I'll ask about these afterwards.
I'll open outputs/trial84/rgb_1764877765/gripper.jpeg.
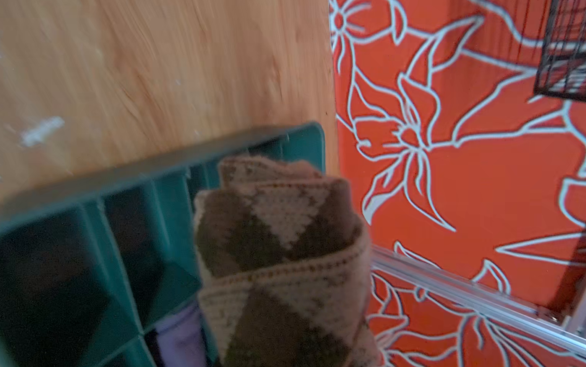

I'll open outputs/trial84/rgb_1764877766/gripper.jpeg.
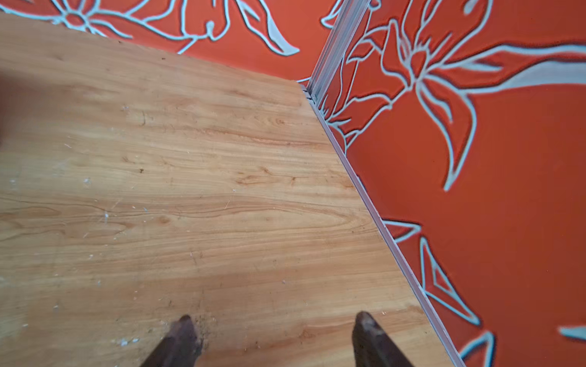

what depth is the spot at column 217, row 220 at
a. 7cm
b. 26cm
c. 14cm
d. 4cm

b. 26cm

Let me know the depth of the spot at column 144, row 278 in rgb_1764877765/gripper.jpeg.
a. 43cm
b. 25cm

b. 25cm

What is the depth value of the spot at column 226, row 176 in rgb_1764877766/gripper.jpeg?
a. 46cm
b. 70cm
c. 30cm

c. 30cm

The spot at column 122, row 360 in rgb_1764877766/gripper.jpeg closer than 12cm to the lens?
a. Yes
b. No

b. No

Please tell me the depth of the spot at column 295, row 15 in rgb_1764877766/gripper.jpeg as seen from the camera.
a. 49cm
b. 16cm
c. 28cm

a. 49cm

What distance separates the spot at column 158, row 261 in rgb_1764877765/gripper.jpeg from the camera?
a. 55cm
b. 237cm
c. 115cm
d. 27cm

d. 27cm

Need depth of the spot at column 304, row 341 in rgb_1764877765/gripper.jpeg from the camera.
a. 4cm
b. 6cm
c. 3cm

b. 6cm

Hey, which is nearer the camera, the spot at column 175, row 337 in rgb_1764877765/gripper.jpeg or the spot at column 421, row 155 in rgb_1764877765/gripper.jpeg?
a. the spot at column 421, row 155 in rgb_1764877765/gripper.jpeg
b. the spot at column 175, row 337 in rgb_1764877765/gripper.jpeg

b. the spot at column 175, row 337 in rgb_1764877765/gripper.jpeg

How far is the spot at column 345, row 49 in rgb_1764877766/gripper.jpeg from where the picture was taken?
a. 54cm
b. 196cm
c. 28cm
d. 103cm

a. 54cm

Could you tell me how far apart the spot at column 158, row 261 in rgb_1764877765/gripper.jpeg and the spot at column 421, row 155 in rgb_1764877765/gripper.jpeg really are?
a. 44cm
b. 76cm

a. 44cm

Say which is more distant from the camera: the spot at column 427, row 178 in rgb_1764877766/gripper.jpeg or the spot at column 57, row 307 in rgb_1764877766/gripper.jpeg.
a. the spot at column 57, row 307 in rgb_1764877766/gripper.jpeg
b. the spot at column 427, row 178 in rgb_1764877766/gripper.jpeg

b. the spot at column 427, row 178 in rgb_1764877766/gripper.jpeg

